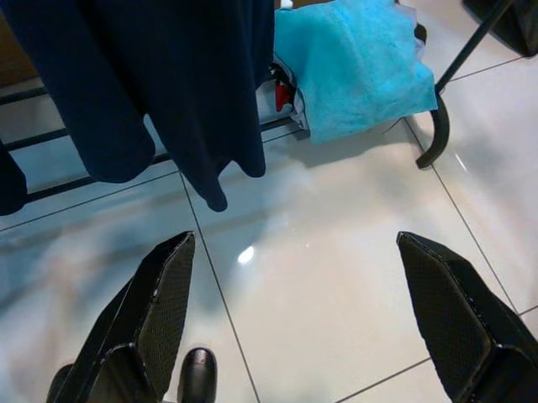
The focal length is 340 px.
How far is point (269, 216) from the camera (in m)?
0.790
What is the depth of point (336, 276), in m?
0.744
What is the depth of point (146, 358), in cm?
7.1
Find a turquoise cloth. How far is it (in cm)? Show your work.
Position in the image: (348, 49)
Opposite edges: (295, 78), (414, 42)
Size in the image = sqrt((414 - 295)**2 + (78 - 42)**2) = 124 px
Actual size ~ 25.4 cm
Depth = focal length * actual size / size in the image = 340 * 25.4 / 124 = 69.6 cm
